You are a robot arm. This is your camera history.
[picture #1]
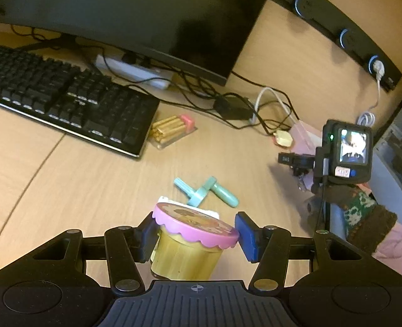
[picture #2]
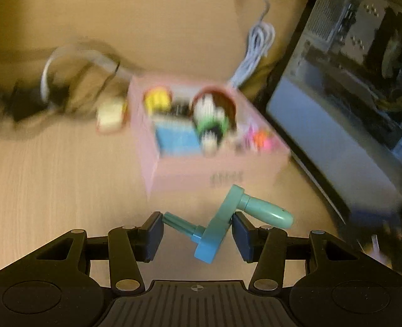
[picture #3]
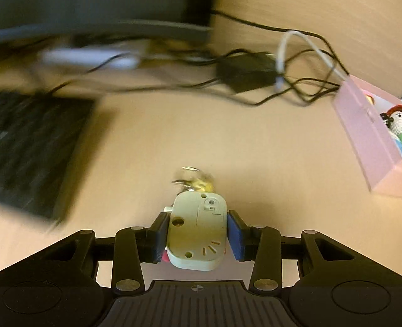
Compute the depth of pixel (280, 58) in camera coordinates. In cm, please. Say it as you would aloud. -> twenty-eight centimetres
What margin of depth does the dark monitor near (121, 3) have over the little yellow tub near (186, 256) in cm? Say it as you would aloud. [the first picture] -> twenty-one centimetres
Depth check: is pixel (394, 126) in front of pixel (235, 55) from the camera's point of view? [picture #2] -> yes
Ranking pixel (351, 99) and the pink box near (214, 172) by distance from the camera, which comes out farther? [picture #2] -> pixel (351, 99)
